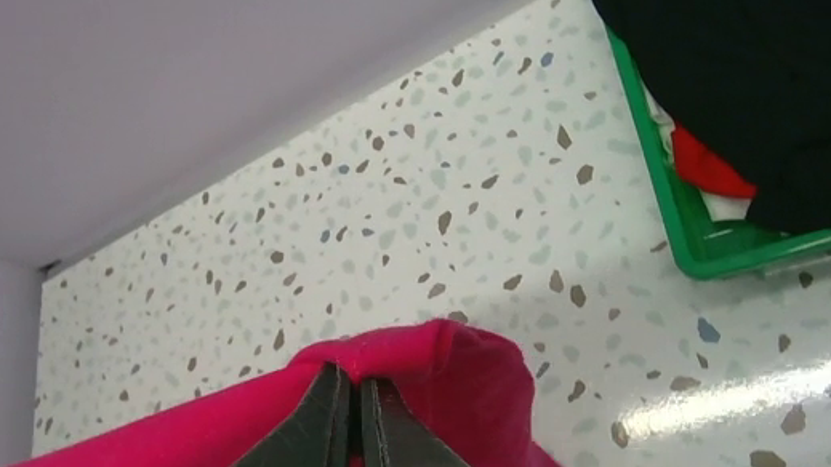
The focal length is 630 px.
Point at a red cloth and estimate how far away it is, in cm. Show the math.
Pixel: (698, 168)
Edge pixels: (672, 145), (737, 197)
Span in pixels = sqrt((737 - 672)**2 + (197 - 145)**2) = 83 px
Real span ~ 6.0 cm
Depth = focal length * real span / span in pixels = 630 * 6.0 / 83 = 45.5 cm
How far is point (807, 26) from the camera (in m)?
0.41
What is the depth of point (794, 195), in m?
0.41
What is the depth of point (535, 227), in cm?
57.4
